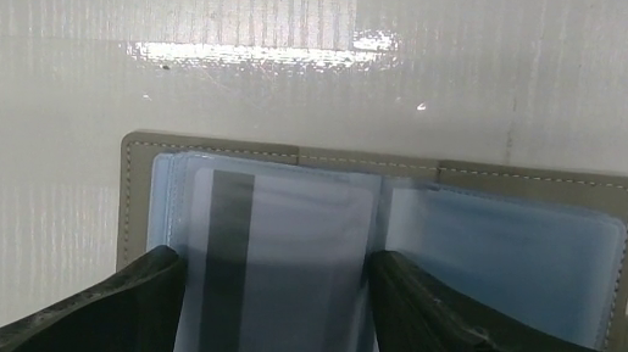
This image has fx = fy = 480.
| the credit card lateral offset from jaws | Right: 0.6 cm |
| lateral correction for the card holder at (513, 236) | Right: 6.8 cm |
